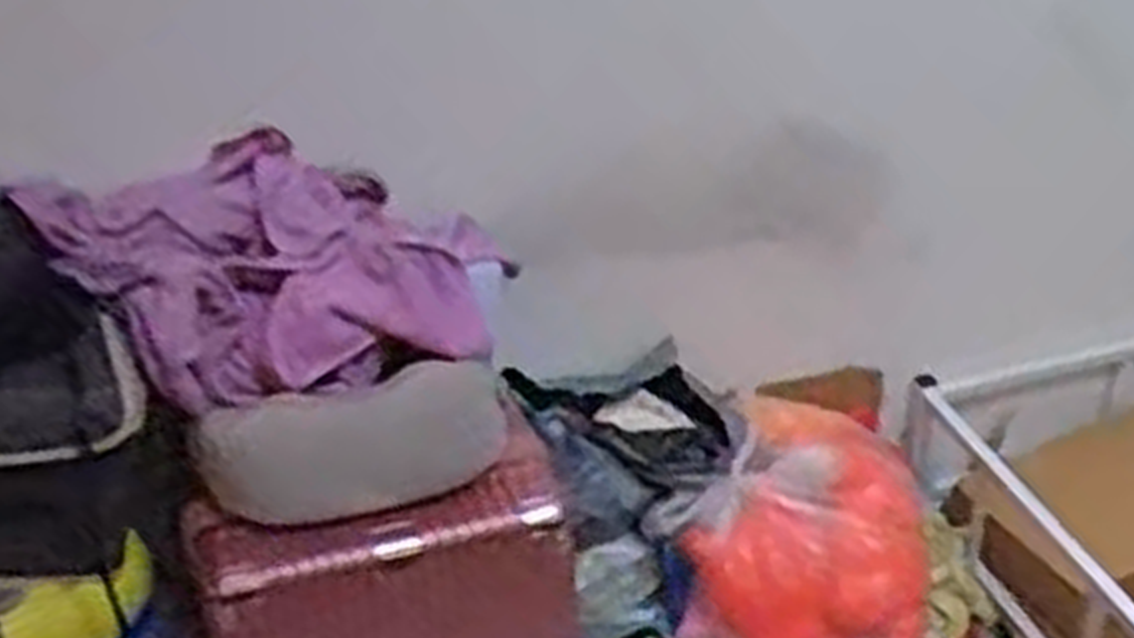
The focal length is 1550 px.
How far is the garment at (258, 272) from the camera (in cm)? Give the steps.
Endpoints: (3, 191), (513, 272)
Actual size ≈ 40.5 cm
Size in the image = √((513 - 3)² + (272 - 191)²) = 516 px
Distance = focal length × actual size / size in the image = 1550 × 40.5 / 516 = 121.7 cm
